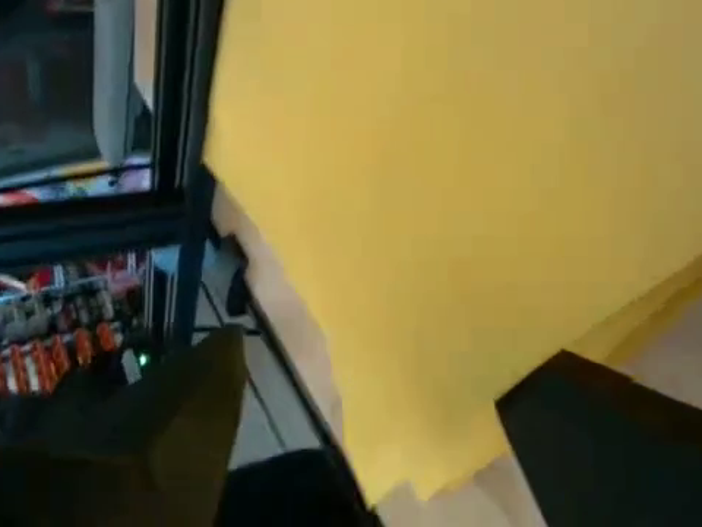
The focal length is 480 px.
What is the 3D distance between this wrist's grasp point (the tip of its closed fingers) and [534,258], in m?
0.051

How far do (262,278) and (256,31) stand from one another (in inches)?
5.21

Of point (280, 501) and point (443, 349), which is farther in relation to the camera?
point (280, 501)

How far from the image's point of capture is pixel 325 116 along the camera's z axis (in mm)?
188

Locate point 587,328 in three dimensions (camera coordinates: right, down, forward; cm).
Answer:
(5.9, 1.6, 12.1)

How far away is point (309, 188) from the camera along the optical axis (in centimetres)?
20.9

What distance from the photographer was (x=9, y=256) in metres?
0.255

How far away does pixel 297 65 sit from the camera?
0.195 metres

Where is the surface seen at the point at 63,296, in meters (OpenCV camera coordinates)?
(-1.847, 0.211, 2.953)

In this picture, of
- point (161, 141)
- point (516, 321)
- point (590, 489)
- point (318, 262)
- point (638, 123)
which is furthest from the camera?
point (161, 141)

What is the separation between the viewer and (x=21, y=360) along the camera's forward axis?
2.781 metres

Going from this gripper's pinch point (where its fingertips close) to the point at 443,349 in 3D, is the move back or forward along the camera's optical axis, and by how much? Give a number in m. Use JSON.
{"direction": "forward", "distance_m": 0.054}

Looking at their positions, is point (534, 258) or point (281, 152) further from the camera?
point (281, 152)

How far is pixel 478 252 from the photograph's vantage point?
143 mm

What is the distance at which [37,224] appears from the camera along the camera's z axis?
259 mm

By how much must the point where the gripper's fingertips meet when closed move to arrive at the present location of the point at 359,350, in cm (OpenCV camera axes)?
(-0.2, 1.9, 9.8)

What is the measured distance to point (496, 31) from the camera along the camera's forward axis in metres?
0.123

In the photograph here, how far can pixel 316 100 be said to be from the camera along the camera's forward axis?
0.625ft

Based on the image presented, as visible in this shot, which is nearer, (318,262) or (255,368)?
(318,262)

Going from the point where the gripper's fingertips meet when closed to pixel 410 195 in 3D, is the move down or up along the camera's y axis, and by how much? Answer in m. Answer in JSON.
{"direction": "up", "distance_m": 0.042}

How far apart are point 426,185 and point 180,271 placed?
23.4 centimetres

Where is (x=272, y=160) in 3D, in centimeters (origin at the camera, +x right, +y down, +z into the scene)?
(-3.8, -5.0, 22.9)

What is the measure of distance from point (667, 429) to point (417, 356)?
0.376 ft

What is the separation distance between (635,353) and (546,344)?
21 millimetres

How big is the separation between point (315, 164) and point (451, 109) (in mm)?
77

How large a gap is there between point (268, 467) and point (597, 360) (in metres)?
0.226

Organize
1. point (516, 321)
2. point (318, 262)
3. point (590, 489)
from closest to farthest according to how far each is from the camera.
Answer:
point (590, 489) → point (516, 321) → point (318, 262)
